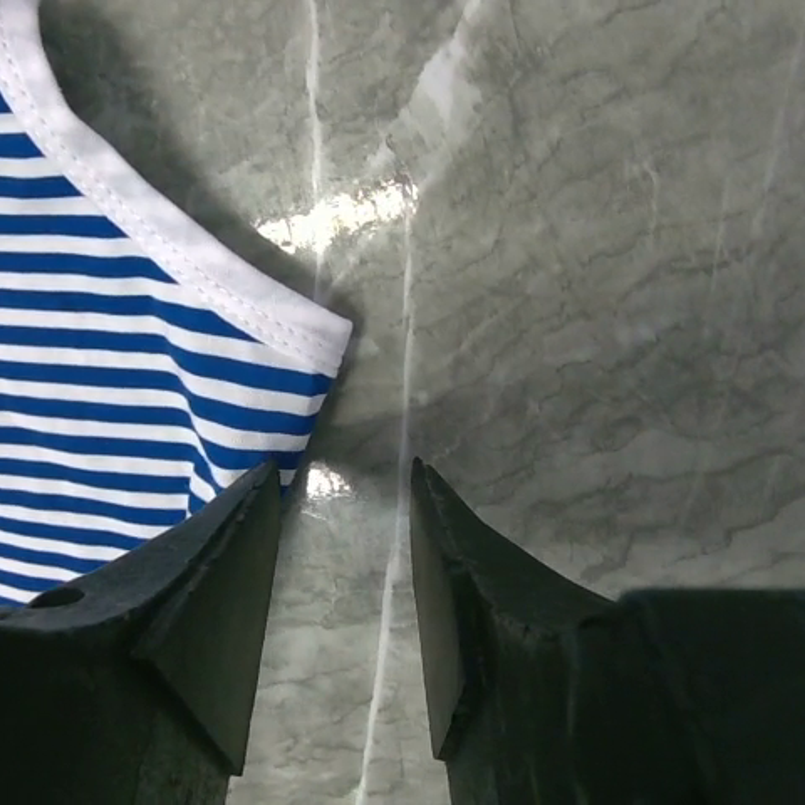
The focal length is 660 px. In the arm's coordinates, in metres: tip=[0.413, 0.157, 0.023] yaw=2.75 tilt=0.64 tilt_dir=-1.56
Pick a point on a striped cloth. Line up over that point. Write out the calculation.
Striped cloth: at (52, 368)
Spot straight below the gripper: (355, 465)
Error right in the picture ≈ -0.080 m
Error up in the picture ≈ 0.020 m
Picture right, in the arm's axes = (cos(yaw), sin(yaw)) = (cos(2.75), sin(2.75)) = (-0.924, 0.382)
Picture up, in the arm's axes = (-sin(yaw), cos(yaw)) = (-0.382, -0.924)
Move = error right × picture right + error up × picture up = -0.080 × (-0.924, 0.382) + 0.020 × (-0.382, -0.924) = (0.066, -0.049) m
New position = tip + move = (0.413, 0.157) + (0.066, -0.049) = (0.479, 0.108) m
Length of the move = √(0.066² + (-0.049)²) = 0.082 m
Lined up before the move (within 0.02 m)? 0.082 ≥ 0.02, so no
